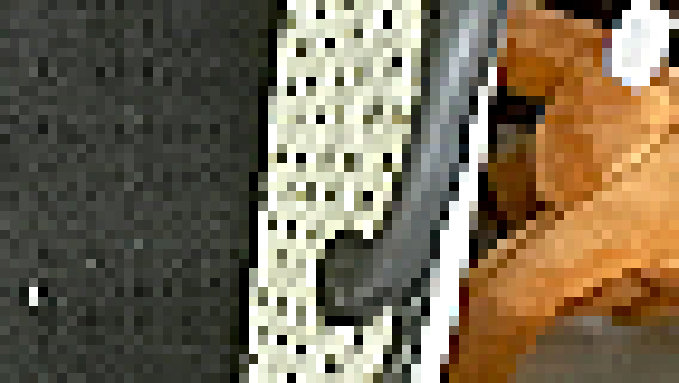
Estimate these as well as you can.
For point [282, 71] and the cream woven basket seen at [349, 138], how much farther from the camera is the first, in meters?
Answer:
About 0.085 meters
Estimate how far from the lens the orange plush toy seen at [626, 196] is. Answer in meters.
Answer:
About 0.303 meters
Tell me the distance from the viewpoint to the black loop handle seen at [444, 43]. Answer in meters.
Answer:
About 0.196 meters
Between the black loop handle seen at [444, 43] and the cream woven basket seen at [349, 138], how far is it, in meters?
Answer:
About 0.105 meters
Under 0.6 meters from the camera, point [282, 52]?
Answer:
Yes
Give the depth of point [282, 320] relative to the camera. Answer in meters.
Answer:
About 0.340 meters
